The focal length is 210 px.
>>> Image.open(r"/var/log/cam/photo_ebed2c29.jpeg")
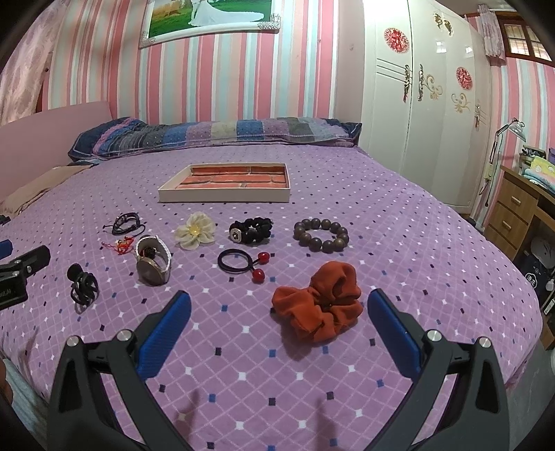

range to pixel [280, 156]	94cm.
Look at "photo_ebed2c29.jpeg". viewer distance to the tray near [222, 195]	49cm.
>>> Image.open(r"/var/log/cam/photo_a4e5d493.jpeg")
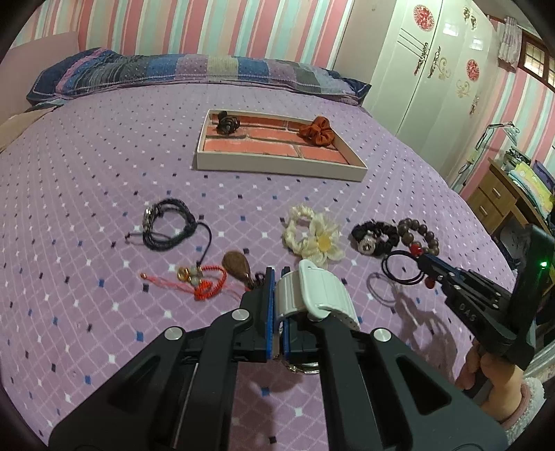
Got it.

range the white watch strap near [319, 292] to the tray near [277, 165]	31cm.
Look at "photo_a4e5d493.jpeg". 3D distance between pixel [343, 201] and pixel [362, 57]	141cm.
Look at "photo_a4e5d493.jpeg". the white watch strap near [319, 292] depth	8cm.
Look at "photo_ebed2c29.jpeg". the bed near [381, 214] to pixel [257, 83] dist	171cm.
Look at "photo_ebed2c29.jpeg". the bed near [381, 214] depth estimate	44cm.
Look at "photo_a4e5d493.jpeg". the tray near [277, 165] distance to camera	36cm.
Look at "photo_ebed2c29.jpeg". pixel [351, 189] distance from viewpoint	58cm.
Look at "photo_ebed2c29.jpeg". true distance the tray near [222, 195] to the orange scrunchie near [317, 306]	37cm.
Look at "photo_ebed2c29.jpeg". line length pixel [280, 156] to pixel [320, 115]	112cm.
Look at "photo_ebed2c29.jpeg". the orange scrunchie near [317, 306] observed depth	19cm.
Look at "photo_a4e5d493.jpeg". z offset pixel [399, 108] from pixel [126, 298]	104cm.
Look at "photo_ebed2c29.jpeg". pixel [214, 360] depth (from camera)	17cm.
